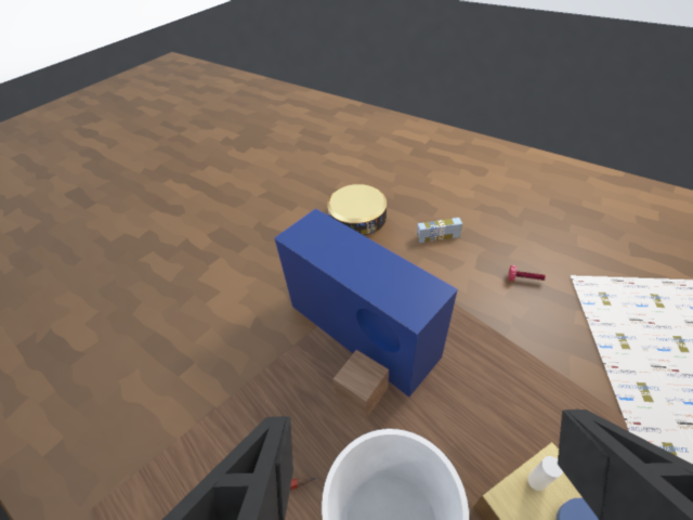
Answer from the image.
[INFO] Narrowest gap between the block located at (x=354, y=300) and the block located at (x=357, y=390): 0.5 centimeters
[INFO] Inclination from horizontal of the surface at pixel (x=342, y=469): 84°
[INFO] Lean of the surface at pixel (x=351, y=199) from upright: 90°
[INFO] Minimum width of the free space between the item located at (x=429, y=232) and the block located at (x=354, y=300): 12.8 centimeters
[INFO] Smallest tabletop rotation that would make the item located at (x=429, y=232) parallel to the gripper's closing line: 7°
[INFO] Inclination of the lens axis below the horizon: 47°
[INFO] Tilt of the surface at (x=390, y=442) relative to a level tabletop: 85°
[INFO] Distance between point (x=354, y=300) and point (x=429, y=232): 22.1 centimeters
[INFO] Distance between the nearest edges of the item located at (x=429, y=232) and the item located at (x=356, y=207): 5.0 centimeters
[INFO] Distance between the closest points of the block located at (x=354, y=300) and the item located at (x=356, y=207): 8.0 centimeters
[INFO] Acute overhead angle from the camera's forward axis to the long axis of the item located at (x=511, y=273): 73°
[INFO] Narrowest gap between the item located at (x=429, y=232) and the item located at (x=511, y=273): 8.2 centimeters
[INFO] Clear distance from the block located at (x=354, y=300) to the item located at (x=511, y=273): 13.9 centimeters
